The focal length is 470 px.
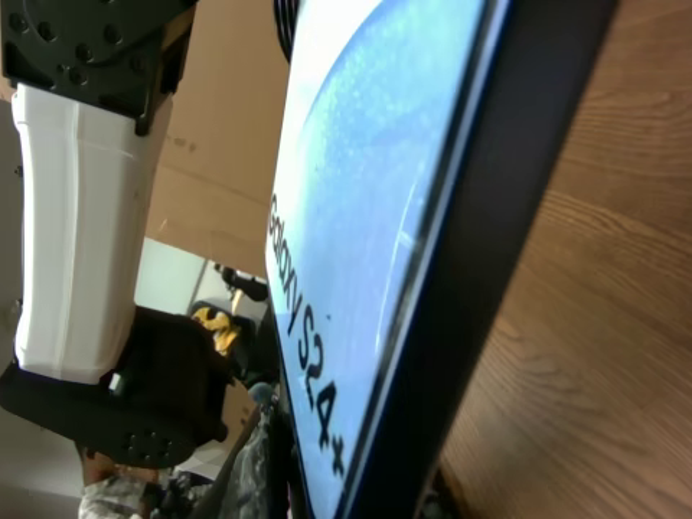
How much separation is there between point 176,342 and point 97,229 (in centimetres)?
12.8

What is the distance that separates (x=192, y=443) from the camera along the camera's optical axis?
0.30 metres

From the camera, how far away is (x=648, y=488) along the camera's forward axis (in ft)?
1.20

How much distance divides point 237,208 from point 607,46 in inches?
24.87

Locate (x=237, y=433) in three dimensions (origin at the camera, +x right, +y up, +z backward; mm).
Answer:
(-78, -125, -331)

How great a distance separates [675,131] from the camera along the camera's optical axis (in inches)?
17.70

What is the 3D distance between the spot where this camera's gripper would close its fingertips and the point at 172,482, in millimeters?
1784

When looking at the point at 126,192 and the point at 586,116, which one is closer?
the point at 126,192

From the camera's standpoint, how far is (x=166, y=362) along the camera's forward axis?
1.023 feet

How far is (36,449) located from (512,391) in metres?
4.12

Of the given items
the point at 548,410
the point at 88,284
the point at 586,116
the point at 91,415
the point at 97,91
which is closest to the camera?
the point at 97,91

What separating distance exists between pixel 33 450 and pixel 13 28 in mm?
4298

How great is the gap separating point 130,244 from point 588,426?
1.344 ft

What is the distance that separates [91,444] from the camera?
28.8cm

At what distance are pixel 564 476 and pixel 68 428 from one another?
1.345ft

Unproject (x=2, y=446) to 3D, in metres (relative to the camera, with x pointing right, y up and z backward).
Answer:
(-2.633, -1.432, -3.374)

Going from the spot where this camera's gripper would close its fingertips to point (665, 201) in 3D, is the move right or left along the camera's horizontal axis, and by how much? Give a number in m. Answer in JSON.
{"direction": "right", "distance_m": 0.292}

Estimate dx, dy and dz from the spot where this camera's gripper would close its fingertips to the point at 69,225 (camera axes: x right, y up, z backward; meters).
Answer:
(-0.127, 0.051, -0.123)

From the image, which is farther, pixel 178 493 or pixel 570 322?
pixel 178 493

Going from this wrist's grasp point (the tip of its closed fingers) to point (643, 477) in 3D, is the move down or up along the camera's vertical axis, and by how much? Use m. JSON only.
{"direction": "down", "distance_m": 0.132}

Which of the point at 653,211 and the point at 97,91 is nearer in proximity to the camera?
the point at 97,91

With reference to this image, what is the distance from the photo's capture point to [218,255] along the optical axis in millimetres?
912

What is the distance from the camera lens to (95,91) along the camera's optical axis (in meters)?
0.18

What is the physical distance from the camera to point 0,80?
2.361ft

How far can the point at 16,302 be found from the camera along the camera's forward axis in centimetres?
319.6

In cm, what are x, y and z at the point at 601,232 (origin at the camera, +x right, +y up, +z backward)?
(25.7, 2.7, -48.8)

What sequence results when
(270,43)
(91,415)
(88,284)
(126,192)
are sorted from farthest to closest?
(270,43)
(91,415)
(88,284)
(126,192)
